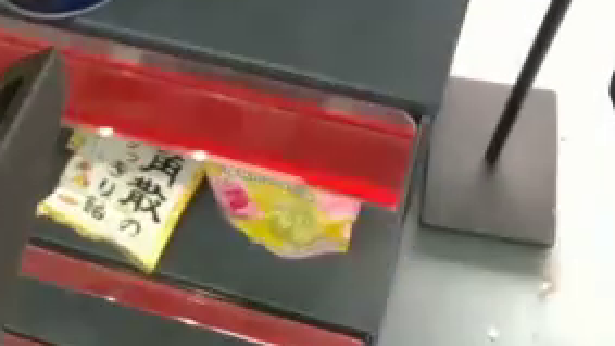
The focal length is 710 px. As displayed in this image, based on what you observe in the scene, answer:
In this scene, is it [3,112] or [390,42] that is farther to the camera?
[390,42]

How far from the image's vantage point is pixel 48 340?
1.050 meters

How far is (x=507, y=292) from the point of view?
4.004 feet

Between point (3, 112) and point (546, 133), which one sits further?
point (546, 133)

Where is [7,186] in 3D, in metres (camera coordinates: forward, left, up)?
(0.095, 0.041, -0.002)

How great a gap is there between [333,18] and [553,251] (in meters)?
1.073

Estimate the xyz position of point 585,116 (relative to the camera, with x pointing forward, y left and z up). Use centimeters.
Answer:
(133.5, -51.5, 10.6)

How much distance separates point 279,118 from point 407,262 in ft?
3.278

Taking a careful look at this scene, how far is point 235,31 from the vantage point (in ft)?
0.884

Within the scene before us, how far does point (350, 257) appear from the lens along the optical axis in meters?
0.669

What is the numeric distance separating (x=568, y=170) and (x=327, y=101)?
44.59 inches

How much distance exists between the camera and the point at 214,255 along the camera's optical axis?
0.676 meters

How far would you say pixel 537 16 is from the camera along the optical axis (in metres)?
1.418

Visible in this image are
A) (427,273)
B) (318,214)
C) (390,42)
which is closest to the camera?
(390,42)

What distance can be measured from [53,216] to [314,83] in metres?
0.490

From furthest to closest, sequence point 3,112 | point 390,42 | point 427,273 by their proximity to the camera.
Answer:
1. point 427,273
2. point 390,42
3. point 3,112

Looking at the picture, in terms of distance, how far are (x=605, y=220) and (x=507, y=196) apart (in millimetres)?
179

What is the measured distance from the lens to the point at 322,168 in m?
0.278

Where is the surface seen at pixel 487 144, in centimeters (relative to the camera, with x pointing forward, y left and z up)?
(126.9, -31.7, 5.1)

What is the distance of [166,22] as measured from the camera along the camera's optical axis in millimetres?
272

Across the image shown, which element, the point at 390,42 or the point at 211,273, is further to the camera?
the point at 211,273

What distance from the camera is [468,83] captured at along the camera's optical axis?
4.291 feet

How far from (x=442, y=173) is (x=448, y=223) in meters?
0.088
